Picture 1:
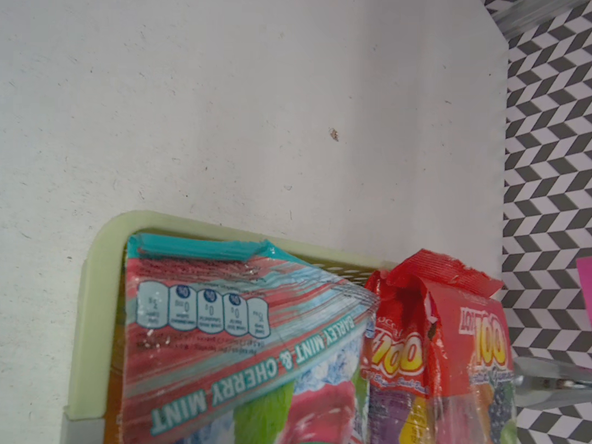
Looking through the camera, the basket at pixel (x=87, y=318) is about 4.1 inches away.
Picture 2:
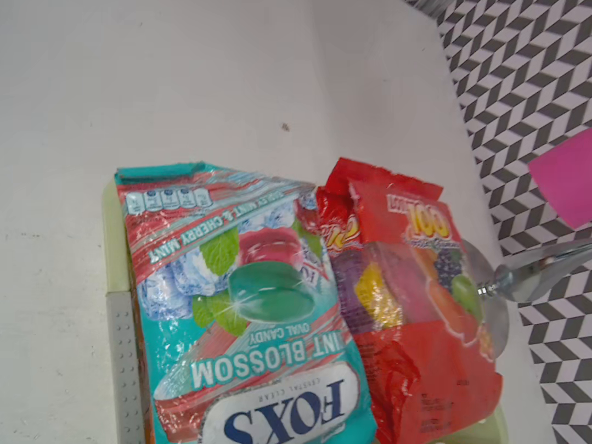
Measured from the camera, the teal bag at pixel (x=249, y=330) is 7.2 inches away.
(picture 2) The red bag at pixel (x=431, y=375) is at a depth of 9.4 inches.
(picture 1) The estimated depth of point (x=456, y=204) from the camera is 21.1 inches.
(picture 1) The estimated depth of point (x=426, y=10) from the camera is 21.0 inches.
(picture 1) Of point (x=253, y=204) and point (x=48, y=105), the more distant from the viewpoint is point (x=253, y=204).
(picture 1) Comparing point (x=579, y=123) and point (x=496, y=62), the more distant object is point (x=496, y=62).
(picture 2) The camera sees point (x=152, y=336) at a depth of 6.4 inches.
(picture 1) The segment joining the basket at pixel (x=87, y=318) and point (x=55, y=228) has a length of 3.6 inches.
